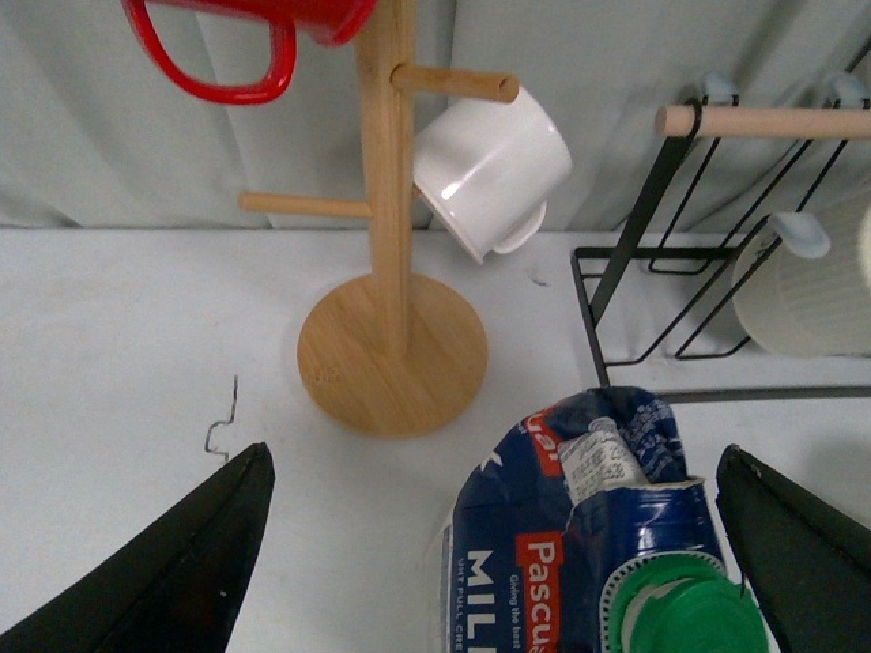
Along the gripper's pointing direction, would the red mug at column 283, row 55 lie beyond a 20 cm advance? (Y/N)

N

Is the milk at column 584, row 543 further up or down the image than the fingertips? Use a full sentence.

In the image, the milk at column 584, row 543 appears further down.

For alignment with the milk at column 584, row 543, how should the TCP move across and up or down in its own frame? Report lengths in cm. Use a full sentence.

The alignment correction needed for the milk at column 584, row 543 in the gripper frame is 2.5 cm to the right and 3.4 cm down.

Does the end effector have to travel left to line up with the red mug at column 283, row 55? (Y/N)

Y

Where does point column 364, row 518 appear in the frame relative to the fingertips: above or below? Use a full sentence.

Point column 364, row 518 appears below the fingertips in the frame.

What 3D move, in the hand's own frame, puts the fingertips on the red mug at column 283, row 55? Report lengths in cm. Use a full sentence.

Using the gripper's own axes, the move from the fingertips to the red mug at column 283, row 55 is 5.4 cm to the left, 6.1 cm up and 10.2 cm forward.

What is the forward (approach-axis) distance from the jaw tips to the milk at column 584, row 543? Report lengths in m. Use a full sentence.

Along where the gripper points, the separation between its tips and the milk at column 584, row 543 is 0.006 m.

